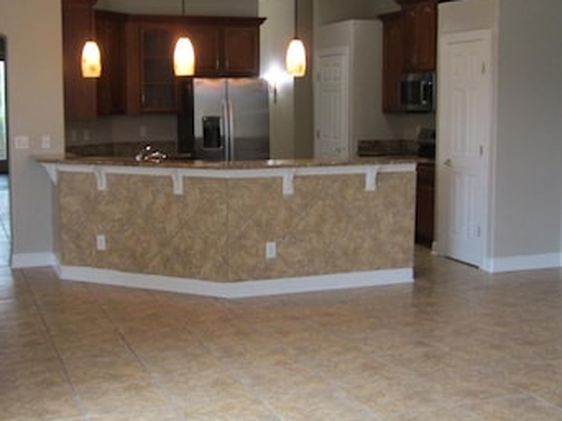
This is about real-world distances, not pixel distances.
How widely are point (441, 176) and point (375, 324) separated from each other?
8.97 feet

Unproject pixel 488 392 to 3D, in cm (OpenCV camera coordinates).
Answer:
(103, 90, 417)

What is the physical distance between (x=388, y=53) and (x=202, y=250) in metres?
3.91

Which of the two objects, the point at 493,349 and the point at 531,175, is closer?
the point at 493,349

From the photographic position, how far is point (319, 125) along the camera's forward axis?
9.93 m

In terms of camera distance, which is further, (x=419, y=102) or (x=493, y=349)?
(x=419, y=102)

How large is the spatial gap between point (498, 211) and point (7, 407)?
15.0ft

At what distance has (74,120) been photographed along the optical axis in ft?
28.1

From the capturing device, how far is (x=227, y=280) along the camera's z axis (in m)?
6.08

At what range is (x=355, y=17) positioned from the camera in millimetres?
9977

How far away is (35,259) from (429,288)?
10.9 ft

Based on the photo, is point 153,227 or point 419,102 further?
point 419,102

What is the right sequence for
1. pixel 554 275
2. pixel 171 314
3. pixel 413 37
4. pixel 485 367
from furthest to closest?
pixel 413 37
pixel 554 275
pixel 171 314
pixel 485 367

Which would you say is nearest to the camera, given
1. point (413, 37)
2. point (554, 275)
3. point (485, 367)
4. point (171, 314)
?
point (485, 367)

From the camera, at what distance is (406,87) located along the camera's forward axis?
873cm

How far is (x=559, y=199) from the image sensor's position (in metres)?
7.31

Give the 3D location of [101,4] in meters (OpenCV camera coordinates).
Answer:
(-1.92, -2.20, 8.67)

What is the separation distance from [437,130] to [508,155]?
0.92m

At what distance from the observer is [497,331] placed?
530 centimetres

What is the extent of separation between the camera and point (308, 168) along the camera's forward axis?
6185mm

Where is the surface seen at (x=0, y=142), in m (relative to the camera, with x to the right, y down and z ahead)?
(-5.37, -1.31, 15.53)

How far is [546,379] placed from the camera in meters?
4.39

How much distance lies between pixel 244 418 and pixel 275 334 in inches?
53.4
